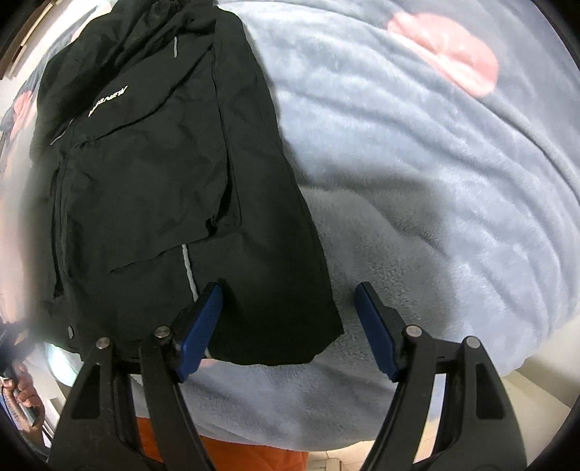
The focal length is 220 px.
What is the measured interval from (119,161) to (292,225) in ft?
0.491

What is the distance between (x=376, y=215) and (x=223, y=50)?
0.173 metres

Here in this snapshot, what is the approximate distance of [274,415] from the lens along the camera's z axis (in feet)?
0.377

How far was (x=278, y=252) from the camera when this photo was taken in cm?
10.9

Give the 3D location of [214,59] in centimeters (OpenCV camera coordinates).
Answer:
(-5.8, -14.1, 13.5)

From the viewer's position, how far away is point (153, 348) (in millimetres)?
62

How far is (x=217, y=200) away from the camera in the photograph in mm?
117

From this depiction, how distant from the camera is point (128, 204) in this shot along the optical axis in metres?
0.128

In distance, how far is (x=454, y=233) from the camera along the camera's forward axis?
0.103m

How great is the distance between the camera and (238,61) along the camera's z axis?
0.128 meters

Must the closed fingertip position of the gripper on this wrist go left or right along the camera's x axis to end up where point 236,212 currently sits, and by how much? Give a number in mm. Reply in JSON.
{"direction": "left", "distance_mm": 27}

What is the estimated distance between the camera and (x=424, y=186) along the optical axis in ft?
0.358

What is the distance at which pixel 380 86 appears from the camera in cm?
11.6

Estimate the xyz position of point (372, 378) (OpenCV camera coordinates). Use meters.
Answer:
(0.054, 0.090, 0.107)

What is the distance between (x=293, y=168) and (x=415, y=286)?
3.79 inches

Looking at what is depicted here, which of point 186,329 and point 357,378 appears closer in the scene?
point 186,329

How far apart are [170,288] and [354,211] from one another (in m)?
0.116

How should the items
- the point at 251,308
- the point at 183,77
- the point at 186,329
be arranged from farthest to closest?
1. the point at 183,77
2. the point at 251,308
3. the point at 186,329

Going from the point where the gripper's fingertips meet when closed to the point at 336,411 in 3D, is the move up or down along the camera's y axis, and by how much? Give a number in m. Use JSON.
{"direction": "down", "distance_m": 0.082}

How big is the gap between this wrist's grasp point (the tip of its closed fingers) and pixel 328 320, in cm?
3.3

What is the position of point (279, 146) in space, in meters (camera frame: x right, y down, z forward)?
(-0.003, -0.046, 0.114)

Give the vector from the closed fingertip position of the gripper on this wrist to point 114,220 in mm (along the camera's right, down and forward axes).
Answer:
(-129, -45, 1)

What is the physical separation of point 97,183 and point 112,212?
42mm

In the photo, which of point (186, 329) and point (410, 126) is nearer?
point (186, 329)

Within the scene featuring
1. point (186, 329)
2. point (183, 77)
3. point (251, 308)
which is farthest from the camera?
point (183, 77)

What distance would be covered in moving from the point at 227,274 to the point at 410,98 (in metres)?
0.161

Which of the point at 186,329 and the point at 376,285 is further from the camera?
the point at 376,285
